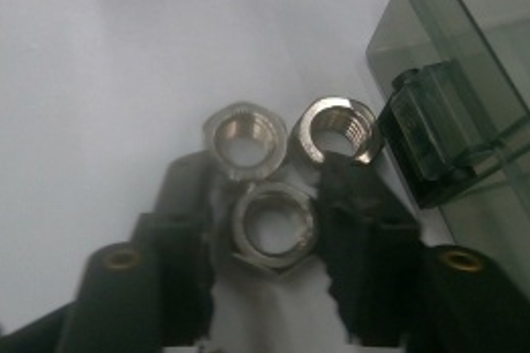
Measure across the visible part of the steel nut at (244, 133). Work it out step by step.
Actual size ≈ 1.8 cm
Edge pixels: (230, 105), (265, 176)
Size in pixels = sqrt((265 - 230)^2 + (176 - 105)^2) = 79 px
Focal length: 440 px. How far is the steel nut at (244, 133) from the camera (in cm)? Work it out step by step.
Depth = focal length * actual size / size in pixels = 440 * 1.8 / 79 = 10.0 cm
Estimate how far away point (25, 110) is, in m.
0.125
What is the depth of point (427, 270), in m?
0.064
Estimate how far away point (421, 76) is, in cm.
9.1
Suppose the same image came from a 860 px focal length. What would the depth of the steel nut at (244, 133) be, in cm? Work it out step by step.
Depth = focal length * actual size / size in pixels = 860 * 1.8 / 79 = 19.6 cm
